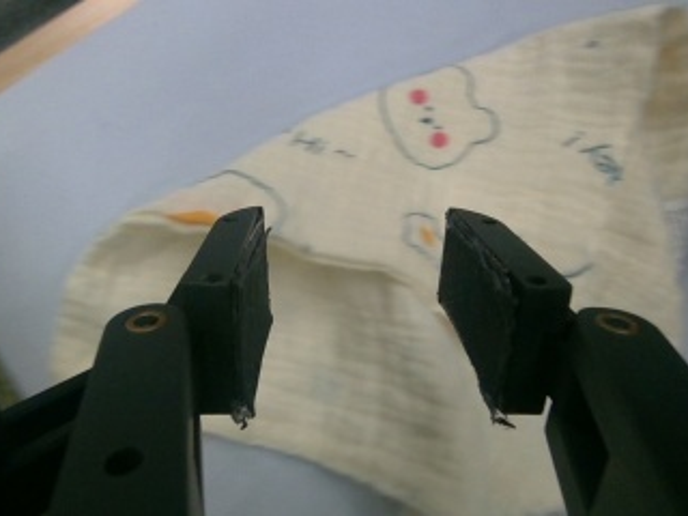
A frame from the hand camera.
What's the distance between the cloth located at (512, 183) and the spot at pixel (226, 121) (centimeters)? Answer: 14.3 cm.
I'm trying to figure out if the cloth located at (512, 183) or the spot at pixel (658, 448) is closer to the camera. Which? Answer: The spot at pixel (658, 448).
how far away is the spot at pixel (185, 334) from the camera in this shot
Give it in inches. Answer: 2.8 in.
